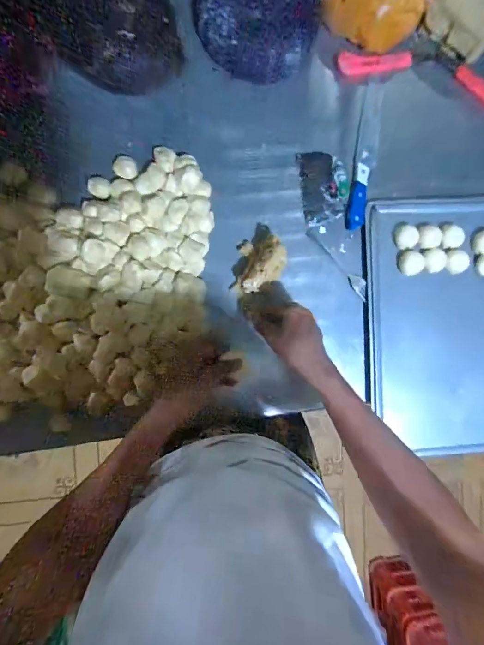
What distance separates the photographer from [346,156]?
0.55 m

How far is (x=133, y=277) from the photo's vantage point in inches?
19.06

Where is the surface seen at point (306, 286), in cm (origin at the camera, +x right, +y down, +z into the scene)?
(12.0, -6.7, 57.8)

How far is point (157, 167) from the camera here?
19.77 inches

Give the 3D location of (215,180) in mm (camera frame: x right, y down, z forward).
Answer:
(-47, -250, 544)

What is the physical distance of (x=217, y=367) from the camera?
0.52 m

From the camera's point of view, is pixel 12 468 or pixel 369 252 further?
pixel 12 468

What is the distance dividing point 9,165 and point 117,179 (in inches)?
6.14

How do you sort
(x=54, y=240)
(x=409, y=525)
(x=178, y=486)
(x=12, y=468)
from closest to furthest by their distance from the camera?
(x=409, y=525) < (x=178, y=486) < (x=54, y=240) < (x=12, y=468)

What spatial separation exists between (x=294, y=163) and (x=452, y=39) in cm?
32.5

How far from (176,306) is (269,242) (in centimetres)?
18.7

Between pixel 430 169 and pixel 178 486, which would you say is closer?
pixel 178 486

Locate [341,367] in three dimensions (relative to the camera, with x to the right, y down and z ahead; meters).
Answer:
(0.188, 0.086, 0.585)

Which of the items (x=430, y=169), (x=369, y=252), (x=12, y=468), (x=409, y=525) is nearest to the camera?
(x=409, y=525)

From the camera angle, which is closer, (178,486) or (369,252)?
(178,486)

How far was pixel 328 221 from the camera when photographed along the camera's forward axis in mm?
549

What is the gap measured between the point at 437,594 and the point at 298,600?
15.4 cm

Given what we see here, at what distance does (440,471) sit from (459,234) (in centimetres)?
151.0

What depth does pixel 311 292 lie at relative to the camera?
57.9 cm

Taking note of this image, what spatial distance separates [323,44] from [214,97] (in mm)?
202

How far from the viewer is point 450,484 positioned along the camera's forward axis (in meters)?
1.56

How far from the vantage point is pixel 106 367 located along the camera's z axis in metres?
0.49

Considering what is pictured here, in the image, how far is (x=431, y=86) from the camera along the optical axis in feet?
1.84
